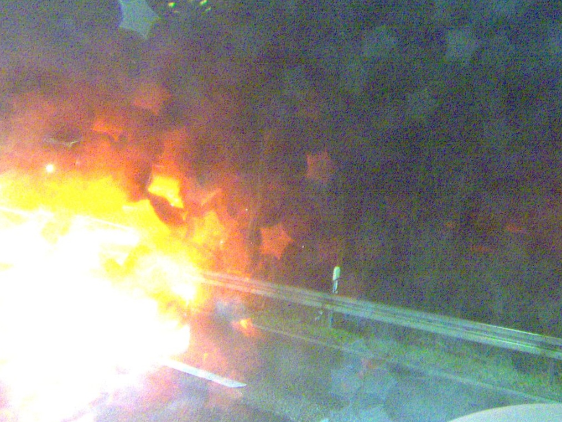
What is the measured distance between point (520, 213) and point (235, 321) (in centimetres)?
780

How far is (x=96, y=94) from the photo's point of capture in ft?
143

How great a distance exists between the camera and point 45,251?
15.3ft

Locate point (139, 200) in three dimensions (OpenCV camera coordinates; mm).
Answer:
(-4947, -318, 20390)

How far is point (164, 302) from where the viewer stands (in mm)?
5141

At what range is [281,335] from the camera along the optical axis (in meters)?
9.79

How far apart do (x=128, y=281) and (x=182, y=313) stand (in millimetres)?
610

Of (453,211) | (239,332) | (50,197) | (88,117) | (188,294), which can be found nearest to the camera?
(188,294)

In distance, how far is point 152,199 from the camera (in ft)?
76.4

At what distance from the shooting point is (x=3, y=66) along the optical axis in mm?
42018

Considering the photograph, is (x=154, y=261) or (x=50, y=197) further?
(x=50, y=197)

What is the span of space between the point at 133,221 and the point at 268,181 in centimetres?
668

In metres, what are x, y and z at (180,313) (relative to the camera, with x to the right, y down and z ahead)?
(-0.96, 0.95, 5.40)

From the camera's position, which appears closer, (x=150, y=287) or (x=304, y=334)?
(x=150, y=287)

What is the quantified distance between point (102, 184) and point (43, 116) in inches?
655

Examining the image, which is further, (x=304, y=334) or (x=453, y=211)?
(x=453, y=211)

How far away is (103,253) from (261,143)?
11.3 meters

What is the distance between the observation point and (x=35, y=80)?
122ft

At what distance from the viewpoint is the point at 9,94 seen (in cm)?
3694

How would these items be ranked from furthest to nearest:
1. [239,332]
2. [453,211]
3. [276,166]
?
[276,166] > [453,211] > [239,332]

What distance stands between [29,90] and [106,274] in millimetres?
36763

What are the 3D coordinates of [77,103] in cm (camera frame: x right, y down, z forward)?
(-1254, -637, 3703)

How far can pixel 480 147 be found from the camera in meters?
12.6
